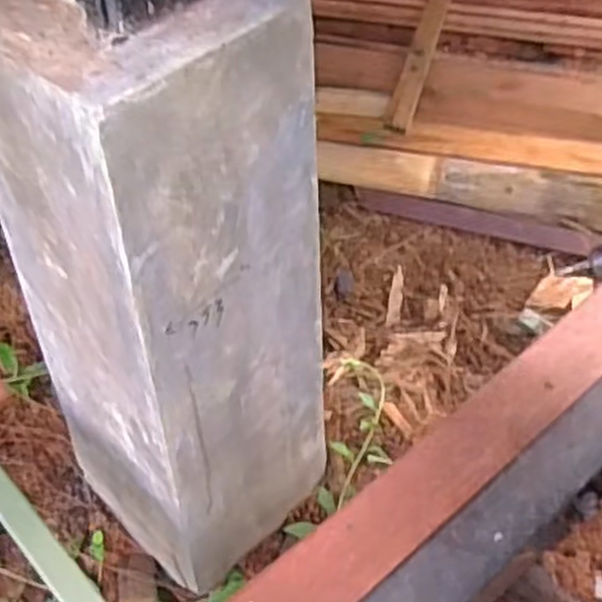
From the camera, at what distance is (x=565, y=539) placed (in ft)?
2.652

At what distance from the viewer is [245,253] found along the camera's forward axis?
1.853 ft

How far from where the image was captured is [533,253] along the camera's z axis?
112.0cm

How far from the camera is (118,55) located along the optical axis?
428 millimetres

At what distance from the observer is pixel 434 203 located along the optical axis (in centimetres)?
118.9

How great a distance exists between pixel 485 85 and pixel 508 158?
0.142 meters

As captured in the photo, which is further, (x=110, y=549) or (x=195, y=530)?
(x=110, y=549)

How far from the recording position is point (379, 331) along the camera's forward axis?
105.3 centimetres

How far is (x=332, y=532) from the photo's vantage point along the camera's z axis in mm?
636

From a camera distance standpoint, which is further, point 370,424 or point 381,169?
point 381,169

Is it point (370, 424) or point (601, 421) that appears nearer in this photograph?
point (601, 421)

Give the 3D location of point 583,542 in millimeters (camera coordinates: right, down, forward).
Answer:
(285, 247, 808)

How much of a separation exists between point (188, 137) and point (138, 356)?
0.169 m

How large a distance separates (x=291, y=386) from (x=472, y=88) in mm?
679

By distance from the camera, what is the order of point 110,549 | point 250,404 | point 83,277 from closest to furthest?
1. point 83,277
2. point 250,404
3. point 110,549

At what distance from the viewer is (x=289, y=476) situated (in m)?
0.871

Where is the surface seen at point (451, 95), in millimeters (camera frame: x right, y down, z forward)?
(224, -307, 1237)

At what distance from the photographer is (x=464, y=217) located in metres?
1.187

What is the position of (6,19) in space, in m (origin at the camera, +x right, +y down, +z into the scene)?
(-0.170, -0.160, 0.451)

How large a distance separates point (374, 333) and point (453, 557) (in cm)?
44.3

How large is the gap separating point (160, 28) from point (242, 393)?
32.6cm

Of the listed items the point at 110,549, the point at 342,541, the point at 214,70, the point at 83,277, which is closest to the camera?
the point at 214,70

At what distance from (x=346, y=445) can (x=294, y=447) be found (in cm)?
13.4
